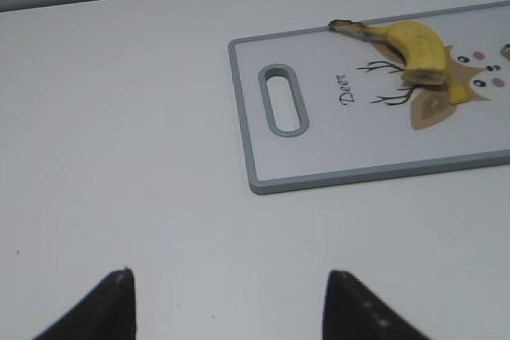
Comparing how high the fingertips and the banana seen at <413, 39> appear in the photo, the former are lower.
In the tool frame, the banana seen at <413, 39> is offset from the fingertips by 192 mm right, 38 mm up and 400 mm forward.
